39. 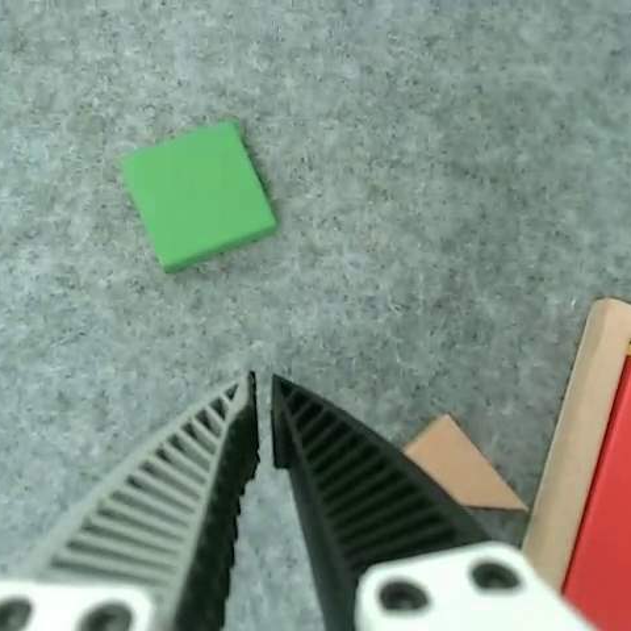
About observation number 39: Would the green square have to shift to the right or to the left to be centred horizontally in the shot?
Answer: right
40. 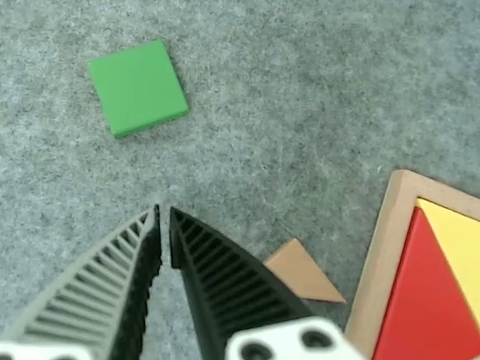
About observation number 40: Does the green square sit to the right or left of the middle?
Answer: left
